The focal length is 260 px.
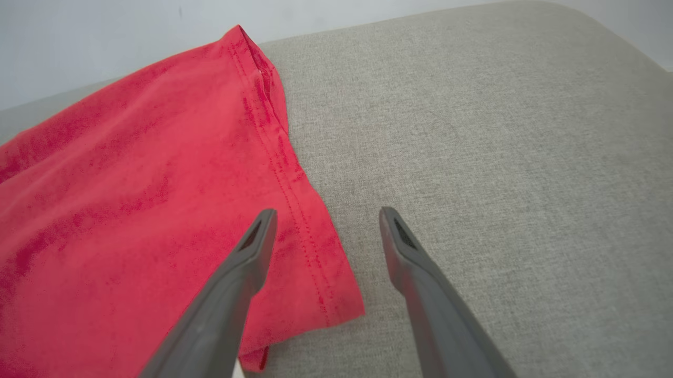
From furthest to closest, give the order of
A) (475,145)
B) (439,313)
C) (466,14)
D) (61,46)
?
(61,46), (466,14), (475,145), (439,313)

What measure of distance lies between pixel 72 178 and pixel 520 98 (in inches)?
12.59

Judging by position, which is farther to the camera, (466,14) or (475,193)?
(466,14)

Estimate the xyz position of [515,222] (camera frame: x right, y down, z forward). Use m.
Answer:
(0.095, 0.019, 0.132)

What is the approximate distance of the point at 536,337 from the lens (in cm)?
10.6

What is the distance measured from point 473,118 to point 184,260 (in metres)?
0.20

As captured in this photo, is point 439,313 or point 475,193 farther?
point 475,193

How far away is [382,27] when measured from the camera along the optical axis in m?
0.26

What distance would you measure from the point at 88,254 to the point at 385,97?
214 mm

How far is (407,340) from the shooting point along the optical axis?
110 millimetres

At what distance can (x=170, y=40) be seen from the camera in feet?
1.37

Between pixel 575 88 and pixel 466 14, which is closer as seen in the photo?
pixel 575 88

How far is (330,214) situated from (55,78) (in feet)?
2.05

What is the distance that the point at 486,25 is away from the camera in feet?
0.80

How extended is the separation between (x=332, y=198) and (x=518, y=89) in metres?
0.16

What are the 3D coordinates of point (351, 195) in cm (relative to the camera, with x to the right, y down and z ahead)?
(1.0, 0.4, 14.9)

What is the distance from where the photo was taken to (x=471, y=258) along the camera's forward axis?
12.5cm

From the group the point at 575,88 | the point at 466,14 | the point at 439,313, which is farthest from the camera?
the point at 466,14

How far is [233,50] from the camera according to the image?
0.23 meters

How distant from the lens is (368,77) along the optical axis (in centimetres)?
20.9

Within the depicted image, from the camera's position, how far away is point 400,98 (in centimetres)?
18.9

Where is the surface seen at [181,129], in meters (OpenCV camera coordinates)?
(-0.111, -0.042, 0.185)

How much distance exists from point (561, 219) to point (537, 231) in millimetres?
16
